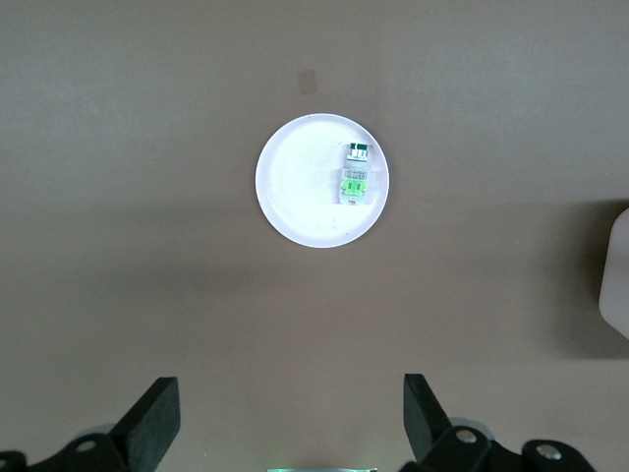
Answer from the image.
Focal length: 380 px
<question>Could you estimate how far the spot at pixel column 189, row 141 is from the camera? Use cm. No need to be exact. Format: JSON</question>
<answer>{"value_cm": 53}</answer>
<question>Could you estimate how far the spot at pixel column 396, row 87 is from the camera? Use cm. No need to be exact. Format: JSON</question>
<answer>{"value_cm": 51}</answer>
<question>Could you estimate how far the spot at pixel column 291, row 383 is from the camera? Use cm. No need to be exact. Format: JSON</question>
<answer>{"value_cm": 62}</answer>
<question>Could you estimate how far the spot at pixel column 573, row 338 is from the camera? Use cm. No need to be exact. Format: JSON</question>
<answer>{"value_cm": 60}</answer>
<question>Could you estimate how far the spot at pixel column 395, row 424 is from the camera? Use cm. No need to be exact. Format: JSON</question>
<answer>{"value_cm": 64}</answer>
<question>Could you estimate how far the spot at pixel column 537, row 139 is from the camera? Use cm. No need to be exact. Format: JSON</question>
<answer>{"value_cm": 53}</answer>
<question>How far back from the lens is the spot at pixel column 204, row 57? Use cm. No need to be exact. Format: JSON</question>
<answer>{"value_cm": 51}</answer>
